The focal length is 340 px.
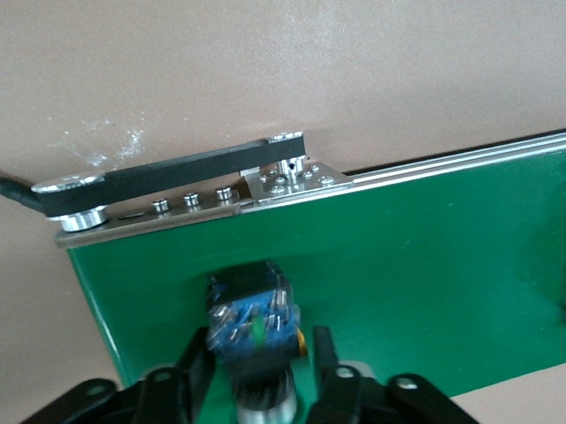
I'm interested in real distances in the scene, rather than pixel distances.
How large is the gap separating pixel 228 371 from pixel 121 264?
0.067 m

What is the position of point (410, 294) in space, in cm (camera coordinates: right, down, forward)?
(6.8, 4.3, 18.5)

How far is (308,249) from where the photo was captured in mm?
166

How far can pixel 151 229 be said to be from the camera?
0.495 ft

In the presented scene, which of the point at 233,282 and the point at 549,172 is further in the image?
the point at 549,172

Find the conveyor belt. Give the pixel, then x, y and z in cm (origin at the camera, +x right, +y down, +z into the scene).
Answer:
[424, 266], at (7.3, 2.7, 18.1)

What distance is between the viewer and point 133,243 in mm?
151

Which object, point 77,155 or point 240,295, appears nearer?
point 240,295

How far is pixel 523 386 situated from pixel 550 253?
21.9 centimetres

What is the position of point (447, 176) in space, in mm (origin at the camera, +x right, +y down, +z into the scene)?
(80, -20, 169)

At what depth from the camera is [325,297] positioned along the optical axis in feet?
0.577

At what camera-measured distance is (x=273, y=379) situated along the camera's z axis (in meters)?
0.148

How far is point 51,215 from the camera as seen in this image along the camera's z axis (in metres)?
0.143

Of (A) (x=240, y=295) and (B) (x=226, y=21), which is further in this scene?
(B) (x=226, y=21)

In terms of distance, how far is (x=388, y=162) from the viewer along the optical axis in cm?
23.6

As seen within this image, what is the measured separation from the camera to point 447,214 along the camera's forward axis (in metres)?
0.175

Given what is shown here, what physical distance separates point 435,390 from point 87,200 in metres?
0.149

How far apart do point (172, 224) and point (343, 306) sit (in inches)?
3.76
